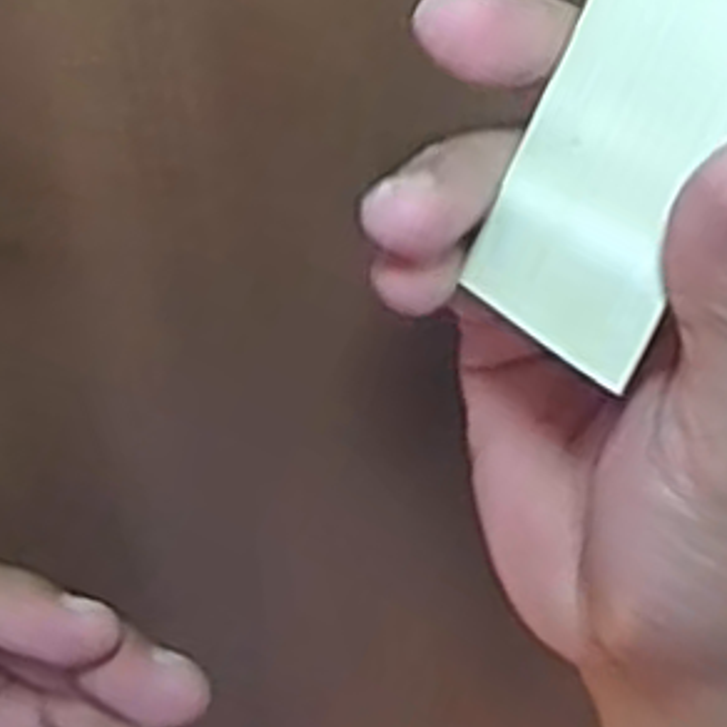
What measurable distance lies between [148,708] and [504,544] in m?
0.080

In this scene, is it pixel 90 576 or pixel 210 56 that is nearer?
pixel 210 56

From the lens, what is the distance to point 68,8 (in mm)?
245

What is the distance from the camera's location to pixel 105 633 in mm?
281

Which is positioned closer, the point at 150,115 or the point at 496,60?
the point at 496,60

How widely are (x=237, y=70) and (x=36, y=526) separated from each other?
0.122 meters

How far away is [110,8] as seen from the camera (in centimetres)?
24.9

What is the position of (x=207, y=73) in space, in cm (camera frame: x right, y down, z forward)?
(-2.9, -5.4, 26.6)

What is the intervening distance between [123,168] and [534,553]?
0.378 feet

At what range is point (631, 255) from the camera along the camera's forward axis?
9.49 inches

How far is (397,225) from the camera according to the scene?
0.779ft

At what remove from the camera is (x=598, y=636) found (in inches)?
11.67

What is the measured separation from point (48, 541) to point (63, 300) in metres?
0.074

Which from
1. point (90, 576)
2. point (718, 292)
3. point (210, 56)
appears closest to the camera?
point (718, 292)

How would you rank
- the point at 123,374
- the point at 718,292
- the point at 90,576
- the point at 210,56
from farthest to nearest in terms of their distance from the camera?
the point at 90,576 → the point at 123,374 → the point at 210,56 → the point at 718,292

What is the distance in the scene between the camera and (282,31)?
0.266 metres

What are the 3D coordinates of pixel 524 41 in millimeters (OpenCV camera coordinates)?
(27, -53, 237)

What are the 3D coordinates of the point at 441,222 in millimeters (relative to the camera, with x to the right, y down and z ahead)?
(13, -23, 239)

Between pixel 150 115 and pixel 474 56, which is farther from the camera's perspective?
pixel 150 115

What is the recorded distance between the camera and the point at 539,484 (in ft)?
0.983

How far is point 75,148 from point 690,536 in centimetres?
13.1

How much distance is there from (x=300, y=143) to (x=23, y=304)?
6.3cm

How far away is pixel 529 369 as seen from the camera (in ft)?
0.981
